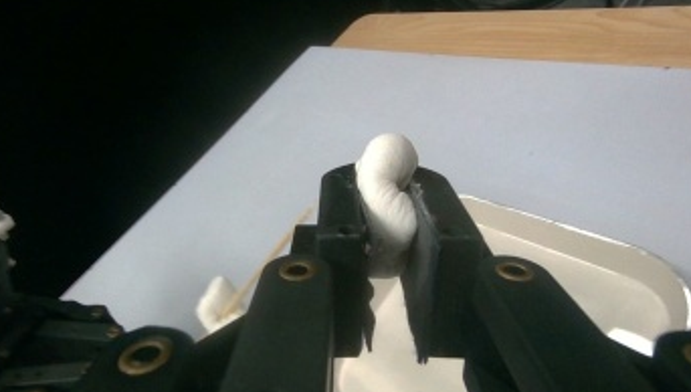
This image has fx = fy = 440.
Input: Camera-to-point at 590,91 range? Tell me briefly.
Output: Roughly 31.1 cm.
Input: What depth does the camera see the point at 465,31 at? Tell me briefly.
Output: It's 46.4 cm away.
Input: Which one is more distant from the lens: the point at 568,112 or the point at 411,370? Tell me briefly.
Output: The point at 568,112 sits farther back.
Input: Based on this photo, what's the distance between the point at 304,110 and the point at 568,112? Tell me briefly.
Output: About 26.6 cm apart.
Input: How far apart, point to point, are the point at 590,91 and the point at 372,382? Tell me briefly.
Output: 24.7 cm
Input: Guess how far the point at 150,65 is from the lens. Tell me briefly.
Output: Roughly 71.0 cm from the viewpoint.
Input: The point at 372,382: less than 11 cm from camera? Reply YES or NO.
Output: NO
